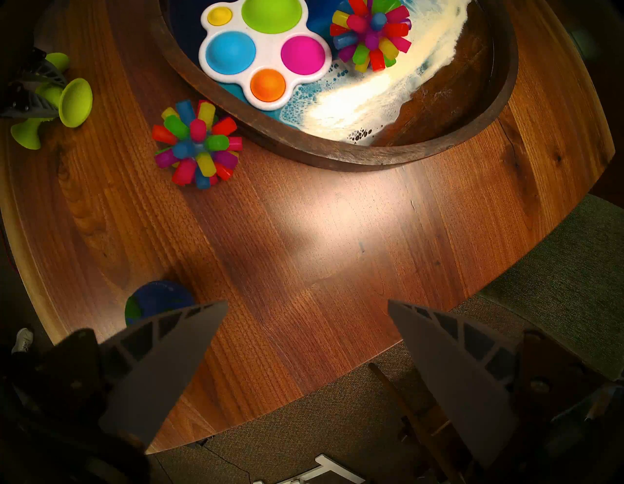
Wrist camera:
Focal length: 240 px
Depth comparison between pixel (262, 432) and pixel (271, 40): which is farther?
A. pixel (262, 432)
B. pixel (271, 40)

A.

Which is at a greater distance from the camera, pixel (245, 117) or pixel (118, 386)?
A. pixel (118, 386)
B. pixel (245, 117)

B.

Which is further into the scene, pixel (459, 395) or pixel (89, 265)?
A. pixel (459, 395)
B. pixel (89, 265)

B.

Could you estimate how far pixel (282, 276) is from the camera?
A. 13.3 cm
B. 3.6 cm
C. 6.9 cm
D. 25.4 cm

D.

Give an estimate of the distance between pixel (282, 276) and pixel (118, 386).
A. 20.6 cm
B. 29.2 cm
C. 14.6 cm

A.

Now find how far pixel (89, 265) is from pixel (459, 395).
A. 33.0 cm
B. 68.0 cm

A.

